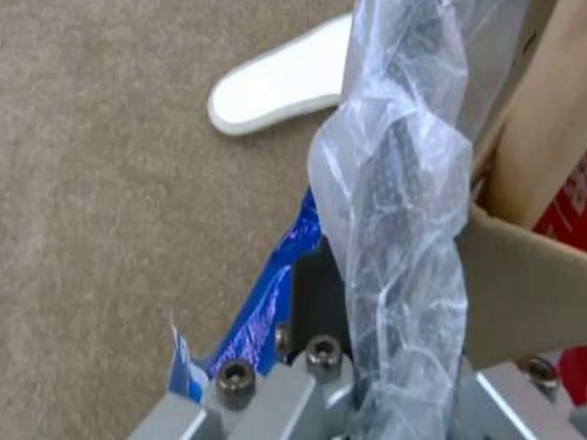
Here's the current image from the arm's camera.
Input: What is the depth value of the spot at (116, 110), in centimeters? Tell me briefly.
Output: Looking through the camera, the spot at (116, 110) is about 48.7 cm away.
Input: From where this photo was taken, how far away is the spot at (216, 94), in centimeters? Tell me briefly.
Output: The camera is separated from the spot at (216, 94) by 48.8 cm.
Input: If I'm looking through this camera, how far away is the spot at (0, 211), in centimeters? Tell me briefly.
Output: Relative to the camera, the spot at (0, 211) sits at a depth of 43.5 cm.
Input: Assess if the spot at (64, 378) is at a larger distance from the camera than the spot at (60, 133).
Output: Nope.
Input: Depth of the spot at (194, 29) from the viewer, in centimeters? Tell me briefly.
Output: Seen from the camera, the spot at (194, 29) lies at a depth of 53.7 cm.
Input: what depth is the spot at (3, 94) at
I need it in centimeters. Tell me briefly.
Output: The spot at (3, 94) has a depth from the camera of 48.2 cm.
